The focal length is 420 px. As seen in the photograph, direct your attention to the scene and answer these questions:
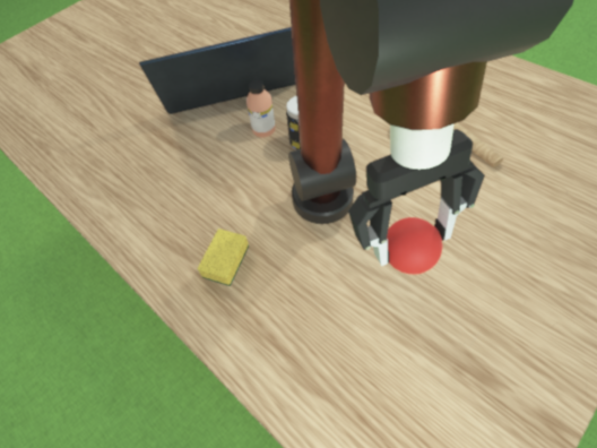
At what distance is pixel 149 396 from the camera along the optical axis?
4.048ft

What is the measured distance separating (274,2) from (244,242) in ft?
2.812

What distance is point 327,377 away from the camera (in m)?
0.639

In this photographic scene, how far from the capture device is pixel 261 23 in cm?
118.7

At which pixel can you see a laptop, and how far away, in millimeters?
(222, 70), 883 millimeters

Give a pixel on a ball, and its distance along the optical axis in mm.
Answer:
(414, 246), 392 mm

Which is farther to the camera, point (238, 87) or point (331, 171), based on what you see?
point (238, 87)

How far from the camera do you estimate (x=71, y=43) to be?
1.203 meters

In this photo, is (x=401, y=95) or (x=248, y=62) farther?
(x=248, y=62)

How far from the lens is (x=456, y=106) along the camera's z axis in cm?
24.7

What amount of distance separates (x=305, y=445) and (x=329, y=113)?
468 mm

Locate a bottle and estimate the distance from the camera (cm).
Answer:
(260,110), 86.6 cm

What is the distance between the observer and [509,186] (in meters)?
0.814

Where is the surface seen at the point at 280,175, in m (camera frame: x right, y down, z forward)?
(-0.037, -0.100, 0.865)

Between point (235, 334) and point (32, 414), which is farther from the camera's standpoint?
point (32, 414)

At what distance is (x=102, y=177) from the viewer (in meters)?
0.897

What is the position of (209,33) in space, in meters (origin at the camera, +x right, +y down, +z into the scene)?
(-0.255, -0.547, 1.178)

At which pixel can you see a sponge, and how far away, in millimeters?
(223,257), 724 millimeters

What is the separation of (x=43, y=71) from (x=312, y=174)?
3.032ft

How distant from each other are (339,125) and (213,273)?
32.3cm

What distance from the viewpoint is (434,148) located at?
0.289m
